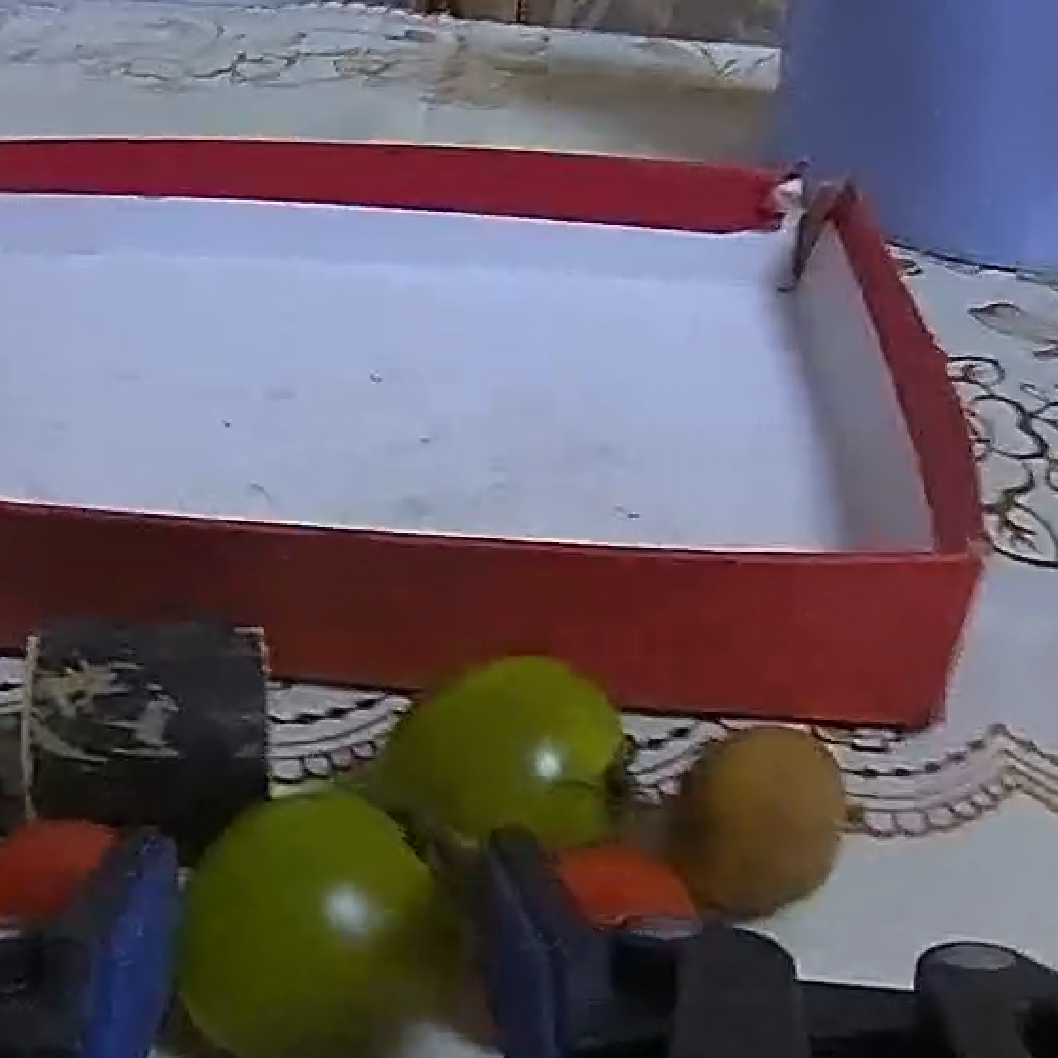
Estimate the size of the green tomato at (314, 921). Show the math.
True size: about 3.4 cm
Endpoints: (197, 1029), (404, 841)
Apparent size = sqrt((404 - 197)^2 + (1029 - 841)^2) = 280 px
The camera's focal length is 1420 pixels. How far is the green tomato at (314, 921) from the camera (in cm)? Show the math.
Distance from the camera = focal length * true size / apparent size = 1420 * 3.4 / 280 = 17.2 cm
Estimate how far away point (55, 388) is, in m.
0.33
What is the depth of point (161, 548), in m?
0.22
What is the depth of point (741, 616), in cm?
21.5
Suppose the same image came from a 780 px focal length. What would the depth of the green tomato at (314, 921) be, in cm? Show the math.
Distance from the camera = focal length * true size / apparent size = 780 * 3.4 / 280 = 9.5 cm
